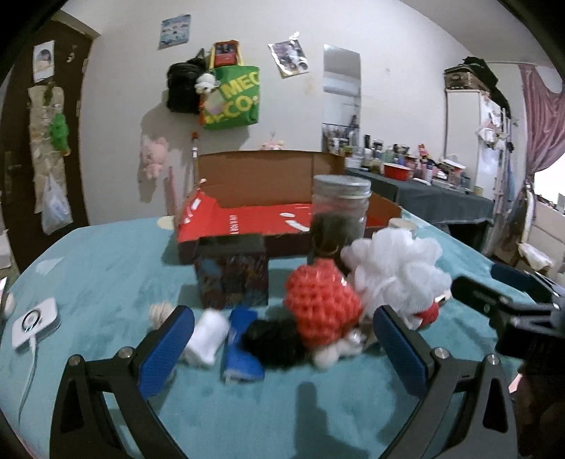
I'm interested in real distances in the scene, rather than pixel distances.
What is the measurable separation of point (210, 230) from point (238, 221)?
75 millimetres

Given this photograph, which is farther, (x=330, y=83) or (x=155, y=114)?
(x=330, y=83)

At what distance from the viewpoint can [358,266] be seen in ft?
0.545

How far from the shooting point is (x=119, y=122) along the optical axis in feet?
3.051

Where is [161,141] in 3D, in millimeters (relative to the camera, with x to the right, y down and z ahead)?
(-735, -628, 1052)

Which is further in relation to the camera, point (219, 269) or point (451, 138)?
point (451, 138)

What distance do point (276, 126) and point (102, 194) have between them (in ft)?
4.219

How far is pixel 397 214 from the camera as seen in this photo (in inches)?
12.83

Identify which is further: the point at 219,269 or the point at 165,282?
the point at 165,282

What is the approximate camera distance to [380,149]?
1.151m

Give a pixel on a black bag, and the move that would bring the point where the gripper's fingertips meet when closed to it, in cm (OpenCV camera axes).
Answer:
(182, 88), offset (-52.2, -85.0, 68.3)

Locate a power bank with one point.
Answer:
[34,323]

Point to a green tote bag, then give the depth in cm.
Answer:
(233,97), 90.6 cm

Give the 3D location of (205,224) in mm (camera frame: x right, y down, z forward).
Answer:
(-135, -36, 361)

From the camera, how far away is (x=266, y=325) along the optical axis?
0.504 ft

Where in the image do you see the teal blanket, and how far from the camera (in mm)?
(106,282), 220 mm

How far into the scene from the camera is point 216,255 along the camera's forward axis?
0.178 metres

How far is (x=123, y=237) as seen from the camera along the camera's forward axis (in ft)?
1.171

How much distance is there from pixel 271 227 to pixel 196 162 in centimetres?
23.9

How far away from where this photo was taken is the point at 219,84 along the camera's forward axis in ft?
2.815

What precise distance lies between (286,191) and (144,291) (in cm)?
40.0
